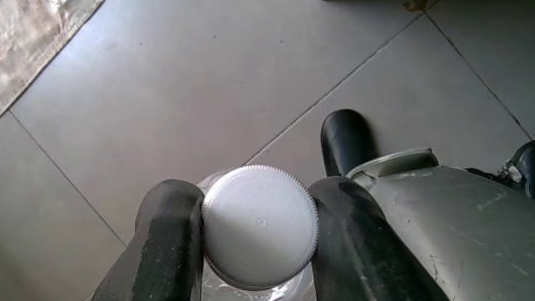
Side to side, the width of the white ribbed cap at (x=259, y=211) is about 2.4 centimeters.
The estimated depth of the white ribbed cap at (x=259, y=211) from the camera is 8.7 centimeters.
